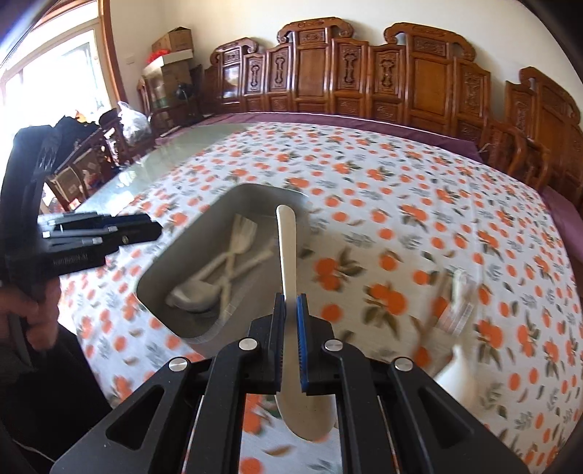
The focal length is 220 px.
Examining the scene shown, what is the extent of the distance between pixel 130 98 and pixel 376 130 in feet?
7.01

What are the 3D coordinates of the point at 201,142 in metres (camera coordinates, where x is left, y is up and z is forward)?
(0.309, 0.360, 0.677)

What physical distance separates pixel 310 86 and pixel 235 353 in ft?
4.87

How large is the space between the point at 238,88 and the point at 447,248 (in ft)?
5.88

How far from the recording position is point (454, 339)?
0.555 ft

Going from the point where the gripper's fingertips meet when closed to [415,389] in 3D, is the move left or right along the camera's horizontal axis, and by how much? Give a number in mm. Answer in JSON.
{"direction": "right", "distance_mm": 39}

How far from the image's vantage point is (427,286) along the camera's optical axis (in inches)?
8.60

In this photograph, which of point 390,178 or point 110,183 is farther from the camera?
point 110,183

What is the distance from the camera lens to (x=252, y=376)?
0.217ft

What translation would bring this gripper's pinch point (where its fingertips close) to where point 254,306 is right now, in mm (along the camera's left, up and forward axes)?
(33, -18, 68)

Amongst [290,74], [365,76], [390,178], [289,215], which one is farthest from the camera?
[290,74]

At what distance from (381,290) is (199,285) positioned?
20.3 cm

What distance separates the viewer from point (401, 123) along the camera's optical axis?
3.213ft

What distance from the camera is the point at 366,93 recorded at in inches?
39.05

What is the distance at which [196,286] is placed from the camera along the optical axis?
237 millimetres

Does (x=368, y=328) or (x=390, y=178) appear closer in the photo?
(x=368, y=328)

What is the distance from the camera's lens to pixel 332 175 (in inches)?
15.76

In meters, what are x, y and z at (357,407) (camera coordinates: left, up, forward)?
(-0.019, -0.044, 0.048)

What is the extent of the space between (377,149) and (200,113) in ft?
6.02

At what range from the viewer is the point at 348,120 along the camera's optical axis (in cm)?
102.7

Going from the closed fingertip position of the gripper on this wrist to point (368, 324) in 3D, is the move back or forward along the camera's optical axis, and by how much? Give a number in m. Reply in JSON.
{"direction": "forward", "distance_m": 0.071}

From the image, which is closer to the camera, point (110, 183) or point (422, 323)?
point (422, 323)

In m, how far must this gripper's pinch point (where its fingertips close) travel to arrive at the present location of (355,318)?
0.11

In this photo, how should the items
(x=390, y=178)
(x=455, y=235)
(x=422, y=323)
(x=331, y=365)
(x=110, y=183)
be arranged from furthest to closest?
(x=110, y=183) > (x=390, y=178) > (x=455, y=235) > (x=422, y=323) > (x=331, y=365)

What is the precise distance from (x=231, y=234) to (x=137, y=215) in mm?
142

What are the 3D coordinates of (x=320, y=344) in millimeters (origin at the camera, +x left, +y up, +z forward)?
(-12, -39, 83)

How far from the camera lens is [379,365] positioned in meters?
0.07
